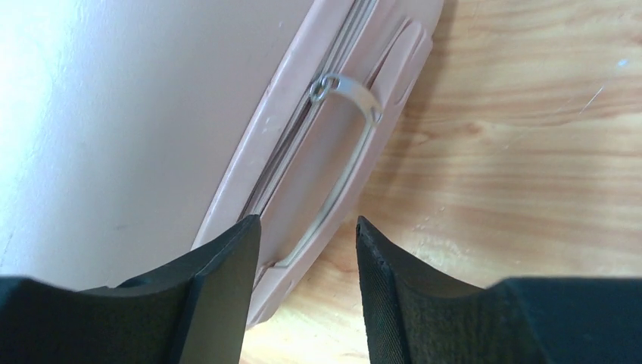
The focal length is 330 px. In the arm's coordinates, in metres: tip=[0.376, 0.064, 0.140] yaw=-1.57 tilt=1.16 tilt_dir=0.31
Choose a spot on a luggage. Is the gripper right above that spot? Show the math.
Luggage: at (199, 114)
Going straight down, the gripper lands at: (402, 232)
Gap right in the picture ≈ -0.030 m
Gap up in the picture ≈ 0.046 m
Picture right, in the arm's axes = (cos(yaw), sin(yaw)) = (cos(-1.57), sin(-1.57)) = (0.001, -1.000)
Picture up, in the arm's axes = (-sin(yaw), cos(yaw)) = (1.000, 0.001)
Move = gap right * picture right + gap up * picture up = -0.030 * (0.001, -1.000) + 0.046 * (1.000, 0.001) = (0.046, 0.030) m
Target = tip + move = (0.376, 0.064) + (0.046, 0.030) = (0.422, 0.094) m
Distance to move = sqrt(0.046^2 + 0.030^2) = 0.055 m
Lined up (within 0.02 m)? 0.055 >= 0.02, so no
